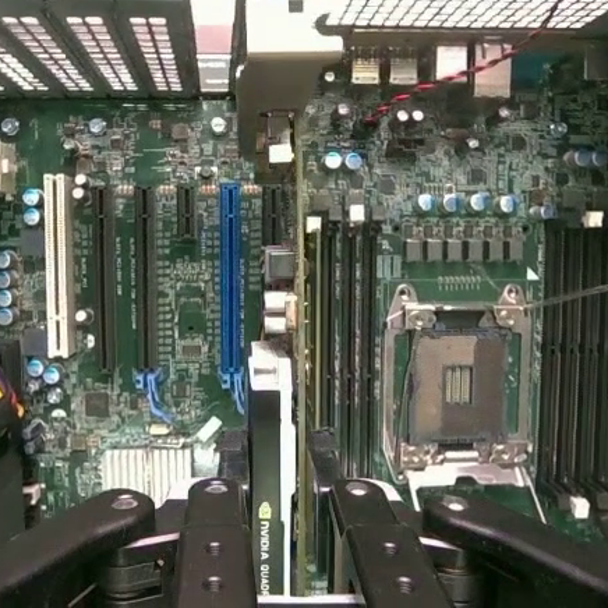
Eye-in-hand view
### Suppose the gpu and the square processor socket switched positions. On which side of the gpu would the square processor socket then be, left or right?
left

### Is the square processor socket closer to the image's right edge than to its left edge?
yes

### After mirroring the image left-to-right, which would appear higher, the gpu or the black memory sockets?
the black memory sockets

